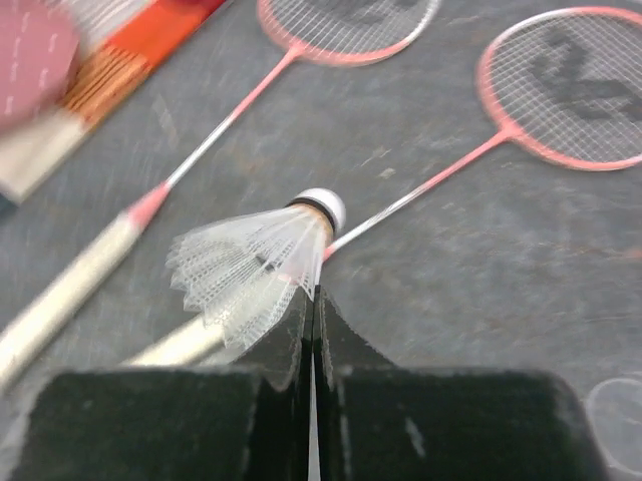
Which one's further back, pixel column 317, row 106 or pixel column 199, row 330?
Pixel column 317, row 106.
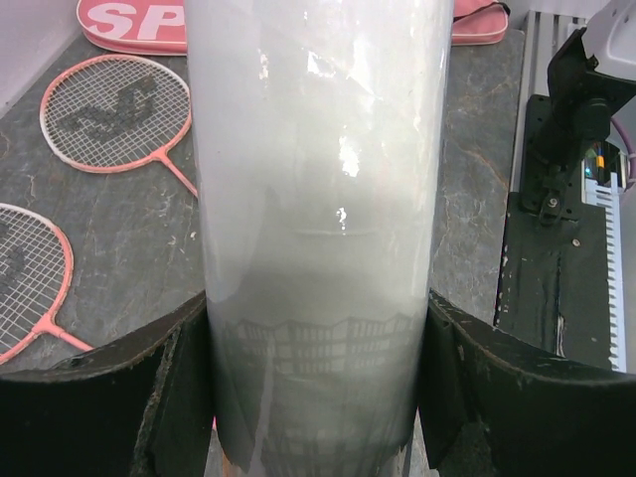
Which one's further back, pixel column 153, row 250 or pixel column 480, row 397?
Pixel column 153, row 250.
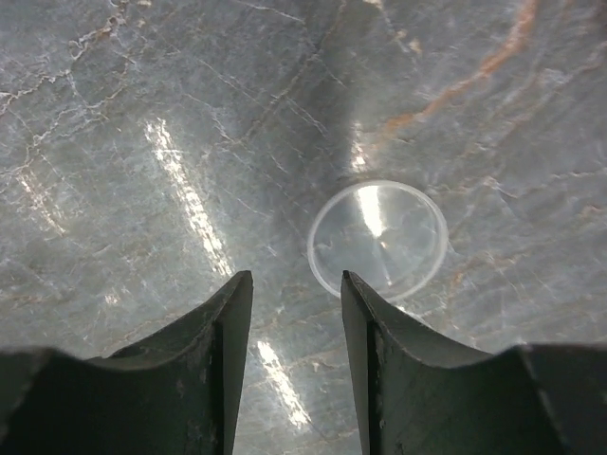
Which one's further back, pixel column 509, row 274 or pixel column 368, row 77?
Pixel column 509, row 274.
